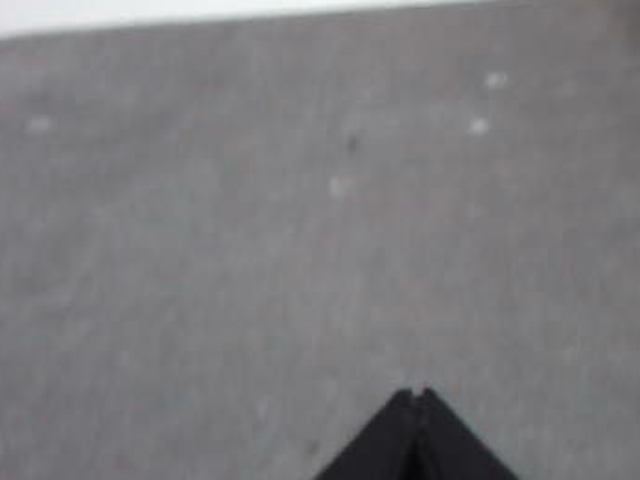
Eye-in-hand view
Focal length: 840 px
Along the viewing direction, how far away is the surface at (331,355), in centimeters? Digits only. 33.4
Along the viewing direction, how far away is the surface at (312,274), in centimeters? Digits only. 38.5
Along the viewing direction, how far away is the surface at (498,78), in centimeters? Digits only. 55.2
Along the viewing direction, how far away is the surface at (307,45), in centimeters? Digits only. 65.5
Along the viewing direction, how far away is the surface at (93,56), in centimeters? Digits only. 69.4
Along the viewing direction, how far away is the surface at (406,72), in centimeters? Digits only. 58.3
